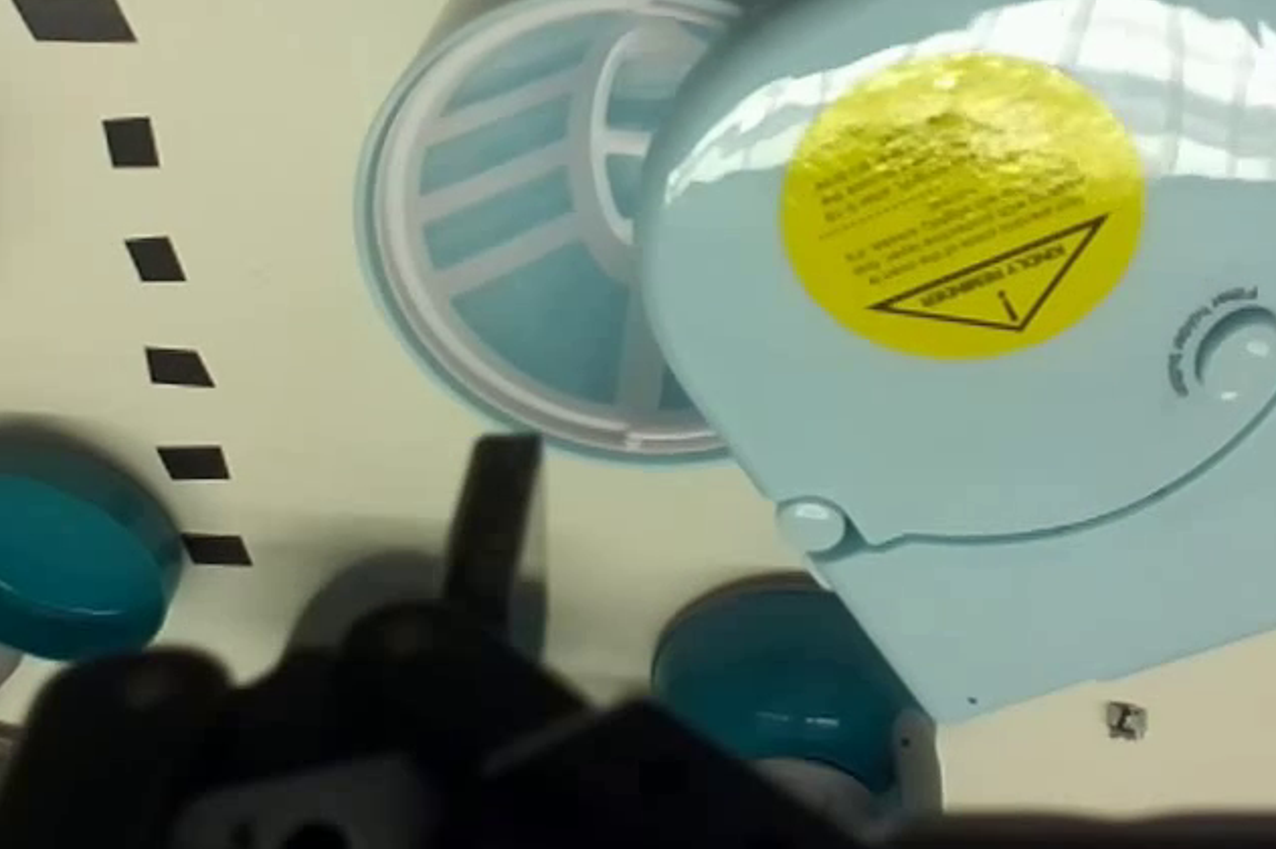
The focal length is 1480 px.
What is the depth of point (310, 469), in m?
0.601
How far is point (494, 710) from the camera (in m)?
0.105
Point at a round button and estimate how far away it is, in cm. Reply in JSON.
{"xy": [1240, 354], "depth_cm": 27.7}
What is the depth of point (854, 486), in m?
0.309
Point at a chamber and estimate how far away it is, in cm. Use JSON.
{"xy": [520, 231], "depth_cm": 33.2}
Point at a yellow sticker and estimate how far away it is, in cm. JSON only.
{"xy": [963, 205], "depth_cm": 26.8}
